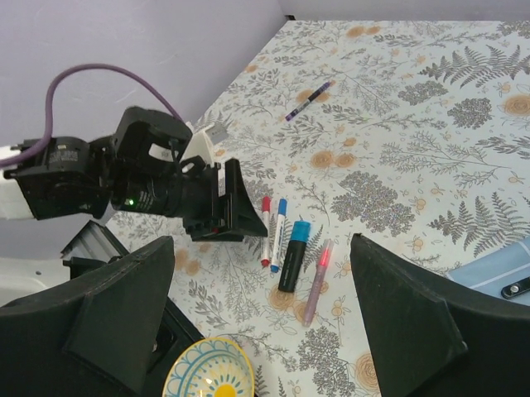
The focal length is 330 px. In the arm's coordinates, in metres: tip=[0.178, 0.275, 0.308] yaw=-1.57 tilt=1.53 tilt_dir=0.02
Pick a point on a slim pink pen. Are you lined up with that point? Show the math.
Slim pink pen: at (328, 244)
Where the gripper would land if it went straight down: (379, 363)
Gap right in the image ≈ -0.036 m
Gap up in the image ≈ 0.151 m
Image right, in the arm's axes = (cos(yaw), sin(yaw)) = (cos(-1.57), sin(-1.57)) = (0.001, -1.000)
Image up, in the arm's axes = (-sin(yaw), cos(yaw)) = (1.000, 0.001)
Move = gap right · image right + gap up · image up = -0.036 · (0.001, -1.000) + 0.151 · (1.000, 0.001) = (0.151, 0.036) m
New position = tip + move = (0.178, 0.275) + (0.151, 0.036) = (0.329, 0.311) m
Length of the move = √(0.151² + 0.036²) = 0.155 m
Lined up (within 0.02 m)? 0.155 ≥ 0.02, so no
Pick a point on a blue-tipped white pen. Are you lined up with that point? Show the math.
Blue-tipped white pen: at (282, 207)
Where the gripper would land if it went straight down: (379, 363)
Gap right in the image ≈ -0.103 m
Gap up in the image ≈ 0.237 m
Image right, in the arm's axes = (cos(yaw), sin(yaw)) = (cos(-1.57), sin(-1.57)) = (0.001, -1.000)
Image up, in the arm's axes = (-sin(yaw), cos(yaw)) = (1.000, 0.001)
Move = gap right · image right + gap up · image up = -0.103 · (0.001, -1.000) + 0.237 · (1.000, 0.001) = (0.237, 0.103) m
New position = tip + move = (0.178, 0.275) + (0.237, 0.103) = (0.415, 0.378) m
Length of the move = √(0.237² + 0.103²) = 0.258 m
Lined up (within 0.02 m)? 0.258 ≥ 0.02, so no
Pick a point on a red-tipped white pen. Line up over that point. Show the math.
Red-tipped white pen: at (266, 203)
Where the gripper would land if it went straight down: (379, 363)
Gap right in the image ≈ -0.134 m
Gap up in the image ≈ 0.257 m
Image right, in the arm's axes = (cos(yaw), sin(yaw)) = (cos(-1.57), sin(-1.57)) = (0.001, -1.000)
Image up, in the arm's axes = (-sin(yaw), cos(yaw)) = (1.000, 0.001)
Move = gap right · image right + gap up · image up = -0.134 · (0.001, -1.000) + 0.257 · (1.000, 0.001) = (0.257, 0.134) m
New position = tip + move = (0.178, 0.275) + (0.257, 0.134) = (0.435, 0.409) m
Length of the move = √(0.257² + 0.134²) = 0.290 m
Lined up already (within 0.02 m)? 0.290 ≥ 0.02, so no
